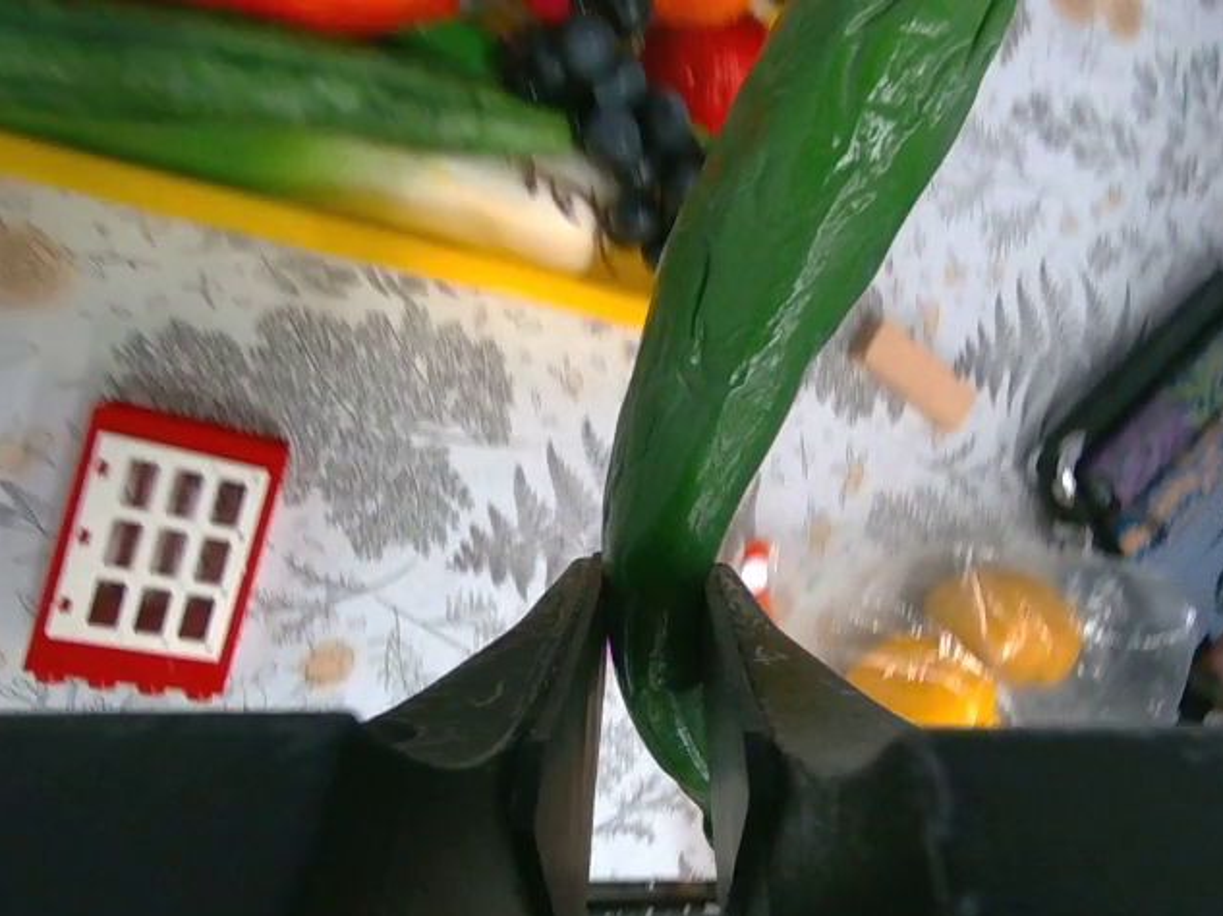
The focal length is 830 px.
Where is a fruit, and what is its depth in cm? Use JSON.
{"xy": [1005, 613], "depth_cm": 43.2}
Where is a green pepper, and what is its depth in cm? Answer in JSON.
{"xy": [862, 82], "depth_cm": 10.0}
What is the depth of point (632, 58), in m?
0.259
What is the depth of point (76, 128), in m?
0.234
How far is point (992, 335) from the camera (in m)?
0.467
